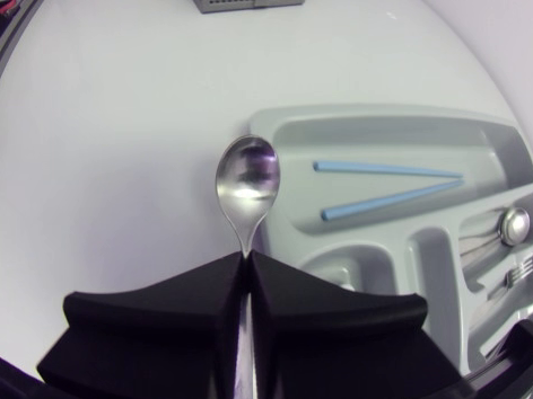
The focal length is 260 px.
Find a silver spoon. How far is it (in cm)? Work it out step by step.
Position in the image: (246, 182)
Opposite edges: (216, 180), (270, 206)
Apparent span = sqrt((270 - 216)^2 + (206 - 180)^2) = 60 px
Physical span: about 2.5 cm
Distance = focal length * physical span / apparent span = 260 * 2.5 / 60 = 10.8 cm
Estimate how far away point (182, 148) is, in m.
0.180
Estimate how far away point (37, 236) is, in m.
0.143
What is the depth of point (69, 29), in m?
0.228
